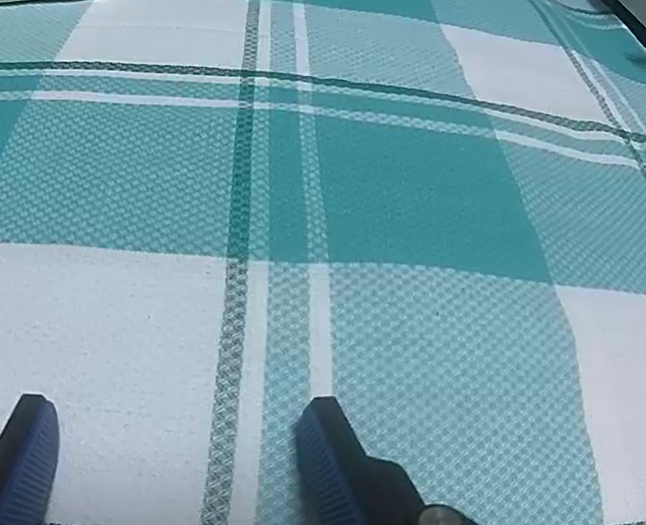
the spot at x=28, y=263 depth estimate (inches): 5.5
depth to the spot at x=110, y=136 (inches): 7.1
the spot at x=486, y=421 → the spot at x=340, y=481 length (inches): 2.2
